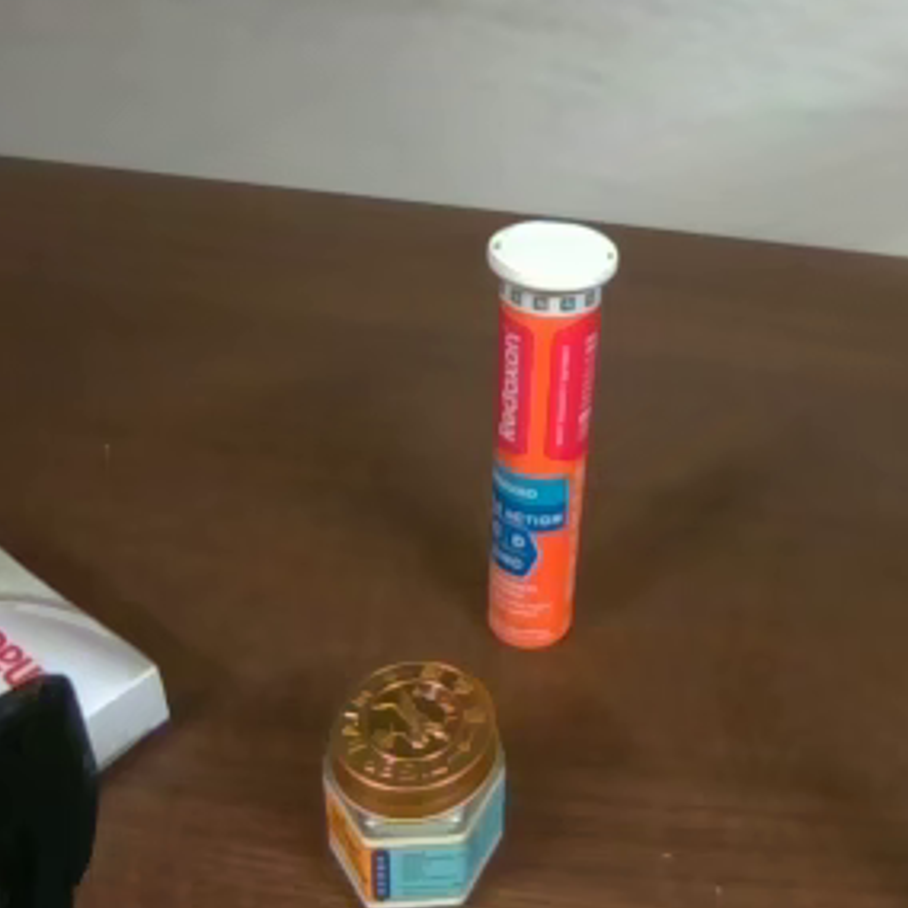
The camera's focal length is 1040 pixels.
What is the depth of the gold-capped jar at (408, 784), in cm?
23.8
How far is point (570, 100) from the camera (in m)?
0.60
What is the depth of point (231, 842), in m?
0.27
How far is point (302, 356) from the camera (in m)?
0.48
